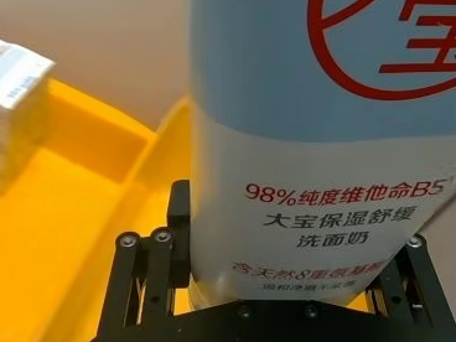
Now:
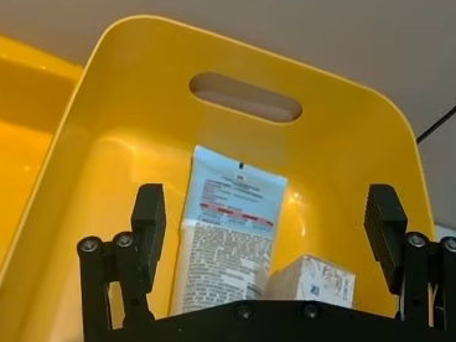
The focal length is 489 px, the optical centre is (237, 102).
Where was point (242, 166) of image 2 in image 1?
hidden
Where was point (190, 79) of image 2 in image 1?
hidden
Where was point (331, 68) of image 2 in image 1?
hidden
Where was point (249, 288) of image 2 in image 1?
hidden
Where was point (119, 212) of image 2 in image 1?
hidden
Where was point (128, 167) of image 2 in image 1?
hidden
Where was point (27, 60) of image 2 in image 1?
[117, 120]
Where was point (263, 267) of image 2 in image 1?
hidden
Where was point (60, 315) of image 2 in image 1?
hidden
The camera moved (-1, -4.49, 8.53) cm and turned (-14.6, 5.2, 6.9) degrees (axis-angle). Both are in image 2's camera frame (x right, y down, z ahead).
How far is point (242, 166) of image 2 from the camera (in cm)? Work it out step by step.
In image 1: hidden, so can't triangulate
Depth by eye ≈ 37.5 cm
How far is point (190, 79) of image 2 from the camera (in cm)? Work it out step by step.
In image 1: hidden, so can't triangulate
Depth by eye ≈ 32.0 cm
